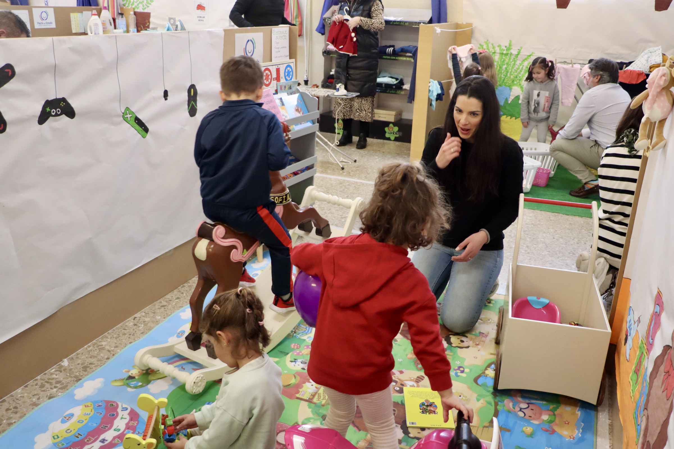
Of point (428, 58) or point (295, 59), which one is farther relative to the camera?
point (428, 58)

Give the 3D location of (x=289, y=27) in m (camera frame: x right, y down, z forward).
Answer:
(-0.33, -1.39, 3.63)

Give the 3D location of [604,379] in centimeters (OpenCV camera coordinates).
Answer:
(113, 66, 219)

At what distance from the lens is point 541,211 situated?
432 cm

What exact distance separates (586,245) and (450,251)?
62.8 inches

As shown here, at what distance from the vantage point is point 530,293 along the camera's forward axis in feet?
8.09

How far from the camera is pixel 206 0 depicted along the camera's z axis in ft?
21.5

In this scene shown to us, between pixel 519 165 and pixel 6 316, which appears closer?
pixel 6 316

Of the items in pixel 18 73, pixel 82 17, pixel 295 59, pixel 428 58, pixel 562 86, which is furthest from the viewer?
pixel 562 86

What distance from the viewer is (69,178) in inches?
85.3

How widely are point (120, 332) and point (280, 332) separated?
778 millimetres

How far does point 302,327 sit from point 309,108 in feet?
5.62

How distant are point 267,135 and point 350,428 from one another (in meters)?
1.20

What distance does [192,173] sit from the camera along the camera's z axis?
2.92 meters

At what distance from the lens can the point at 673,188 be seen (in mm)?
1514

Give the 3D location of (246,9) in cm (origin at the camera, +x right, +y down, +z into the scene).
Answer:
(-74, -177, 427)

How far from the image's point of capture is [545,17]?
5523 millimetres

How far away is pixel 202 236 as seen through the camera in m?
2.19

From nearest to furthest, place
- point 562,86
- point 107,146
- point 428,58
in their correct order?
1. point 107,146
2. point 428,58
3. point 562,86

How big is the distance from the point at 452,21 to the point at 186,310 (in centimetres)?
481

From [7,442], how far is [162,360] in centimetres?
63

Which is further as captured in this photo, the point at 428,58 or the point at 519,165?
the point at 428,58

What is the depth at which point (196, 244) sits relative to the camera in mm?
2197
